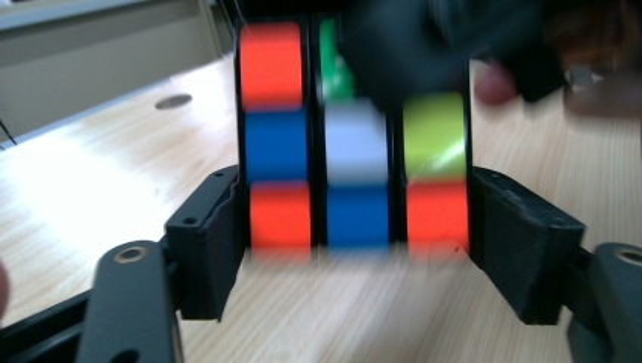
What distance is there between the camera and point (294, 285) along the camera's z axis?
0.185m

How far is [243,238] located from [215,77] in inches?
18.56

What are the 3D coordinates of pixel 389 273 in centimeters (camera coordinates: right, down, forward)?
(4.0, 5.2, 18.5)

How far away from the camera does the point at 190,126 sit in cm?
37.3

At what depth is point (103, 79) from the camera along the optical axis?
143.7 cm

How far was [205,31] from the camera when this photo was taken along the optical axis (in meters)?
1.765

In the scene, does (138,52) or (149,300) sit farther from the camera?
(138,52)

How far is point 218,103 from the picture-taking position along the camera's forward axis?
0.416m

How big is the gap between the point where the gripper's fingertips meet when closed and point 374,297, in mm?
85

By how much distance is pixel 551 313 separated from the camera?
0.237ft

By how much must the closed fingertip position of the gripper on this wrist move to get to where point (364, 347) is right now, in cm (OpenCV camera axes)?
(1.1, 7.2, 4.1)

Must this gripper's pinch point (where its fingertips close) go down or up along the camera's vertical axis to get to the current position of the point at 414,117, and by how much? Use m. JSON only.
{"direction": "up", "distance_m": 0.021}

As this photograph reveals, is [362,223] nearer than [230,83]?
Yes

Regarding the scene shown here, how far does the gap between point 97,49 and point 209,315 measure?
170.8 cm

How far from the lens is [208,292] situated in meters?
0.073

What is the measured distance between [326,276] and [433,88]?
14.0 centimetres

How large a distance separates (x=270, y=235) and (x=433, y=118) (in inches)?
1.93

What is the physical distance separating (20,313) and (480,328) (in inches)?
9.97

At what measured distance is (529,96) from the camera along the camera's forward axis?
0.396 ft

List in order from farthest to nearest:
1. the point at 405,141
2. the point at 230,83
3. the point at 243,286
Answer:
the point at 230,83, the point at 243,286, the point at 405,141

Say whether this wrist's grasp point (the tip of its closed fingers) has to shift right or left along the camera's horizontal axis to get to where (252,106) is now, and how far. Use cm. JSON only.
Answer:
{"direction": "left", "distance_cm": 2.7}

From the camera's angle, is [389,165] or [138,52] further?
[138,52]

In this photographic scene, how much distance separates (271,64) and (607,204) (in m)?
0.239

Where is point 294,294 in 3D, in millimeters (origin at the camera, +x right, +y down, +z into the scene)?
(-14, 63, 181)

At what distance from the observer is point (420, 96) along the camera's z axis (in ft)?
0.241

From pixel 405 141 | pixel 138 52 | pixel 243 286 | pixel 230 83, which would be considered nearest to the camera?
pixel 405 141

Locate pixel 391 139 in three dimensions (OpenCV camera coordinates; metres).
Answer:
(0.017, -0.010, 0.077)
